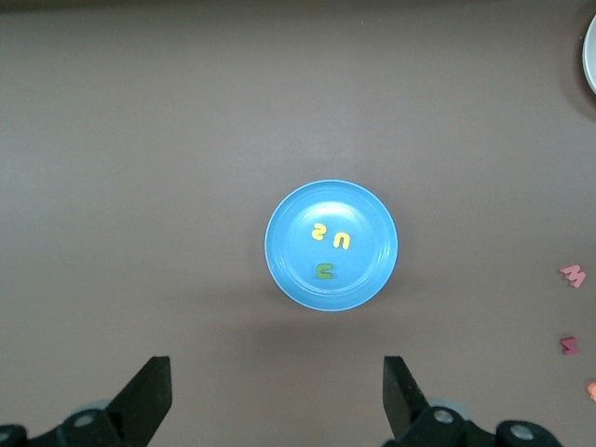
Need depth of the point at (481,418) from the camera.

22.4 in from the camera.

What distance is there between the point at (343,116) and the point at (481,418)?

~20.7 in

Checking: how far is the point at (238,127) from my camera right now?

About 22.0 in.

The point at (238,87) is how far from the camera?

Roughly 21.9 in from the viewpoint.

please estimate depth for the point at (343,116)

That's 21.8 in.

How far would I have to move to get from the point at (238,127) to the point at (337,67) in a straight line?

It's about 6.9 in.

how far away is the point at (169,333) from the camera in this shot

Close to 22.8 in.

